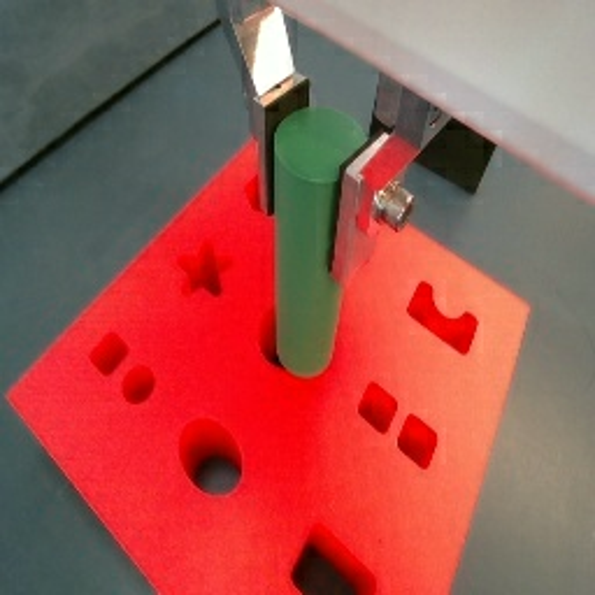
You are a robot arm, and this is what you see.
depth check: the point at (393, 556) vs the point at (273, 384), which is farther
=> The farther one is the point at (273, 384).
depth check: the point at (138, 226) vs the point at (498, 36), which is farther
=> The farther one is the point at (138, 226).
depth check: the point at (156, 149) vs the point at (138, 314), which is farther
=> The farther one is the point at (156, 149).
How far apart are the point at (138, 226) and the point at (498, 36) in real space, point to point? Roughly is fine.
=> Roughly 31 cm in a straight line.
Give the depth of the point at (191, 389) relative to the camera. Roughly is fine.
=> Approximately 20 cm.
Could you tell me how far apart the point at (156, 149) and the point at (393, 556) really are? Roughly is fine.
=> Somewhere around 34 cm.
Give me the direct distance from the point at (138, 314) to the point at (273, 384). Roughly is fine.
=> approx 9 cm
